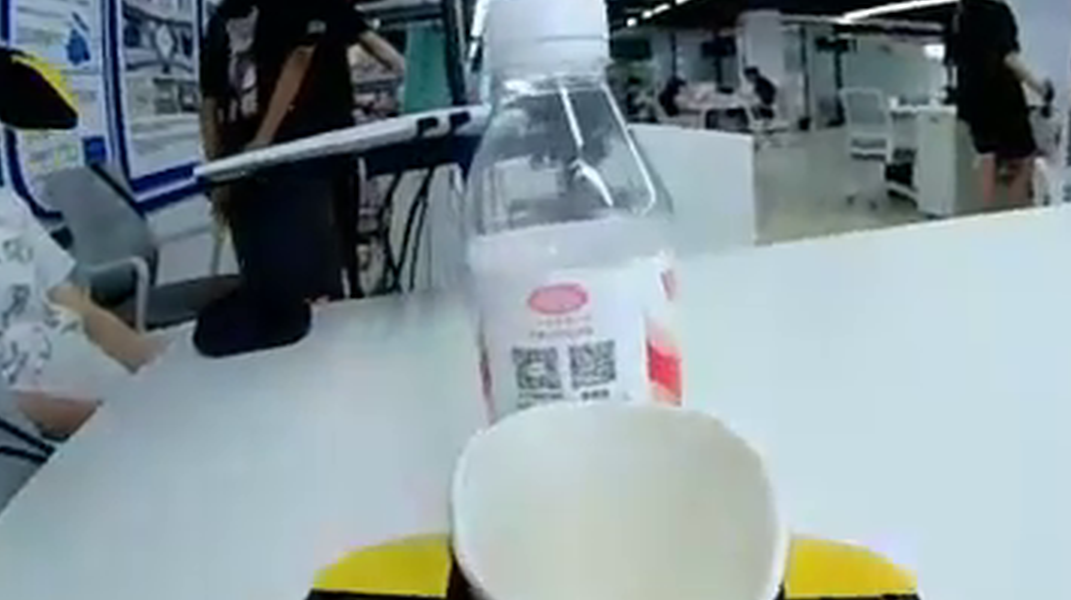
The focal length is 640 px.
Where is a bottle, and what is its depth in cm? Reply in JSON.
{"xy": [568, 212], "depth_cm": 14.6}
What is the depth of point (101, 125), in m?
1.834
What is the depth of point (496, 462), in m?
0.105
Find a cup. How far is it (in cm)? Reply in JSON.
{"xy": [616, 523], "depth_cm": 9.5}
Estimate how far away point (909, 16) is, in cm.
486.5
